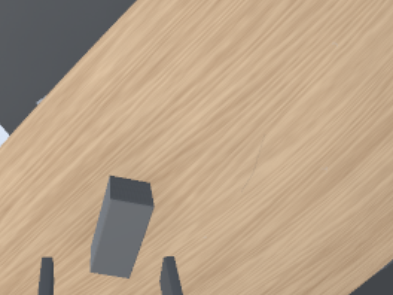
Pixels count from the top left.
Need to know if pixel (250, 266) is further from the camera than the block at (121, 227).
A: Yes B: No
A
The block at (121, 227) is how far from pixel (250, 266)?
A: 194 millimetres B: 99 millimetres
B
From pixel (237, 108), how far is pixel (21, 120)?
A: 60 millimetres B: 106 millimetres C: 34 millimetres
B
depth from camera for pixel (21, 120)
A: 66 millimetres B: 115 millimetres C: 197 millimetres
C
How far is pixel (45, 227) from where the picture was taken?
A: 226 millimetres B: 136 millimetres C: 50 millimetres D: 82 millimetres
A
